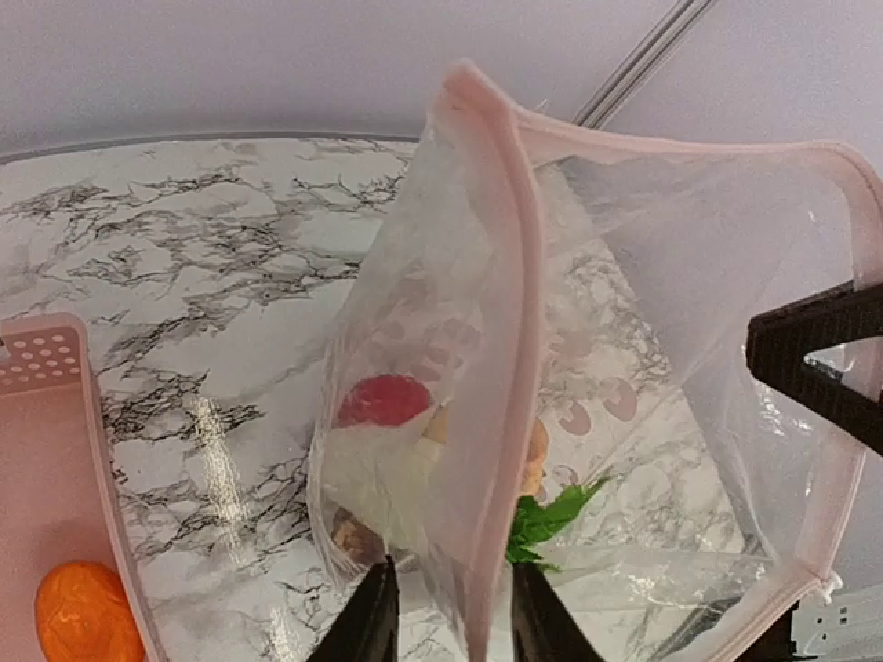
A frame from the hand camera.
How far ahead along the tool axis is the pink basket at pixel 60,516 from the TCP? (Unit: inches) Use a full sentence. Counting only the direction the gripper points, the pink basket at pixel 60,516 is ahead of the jaw tips by 3.8 inches.
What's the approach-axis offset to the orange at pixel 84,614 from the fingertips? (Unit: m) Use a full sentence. The along-axis distance from the fingertips to the orange at pixel 84,614 works out to 0.033 meters.
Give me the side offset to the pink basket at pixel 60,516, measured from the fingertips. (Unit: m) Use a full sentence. To line the gripper up with the pink basket at pixel 60,516, it needs to move 0.276 meters to the left.
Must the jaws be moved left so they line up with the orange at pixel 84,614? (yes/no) yes
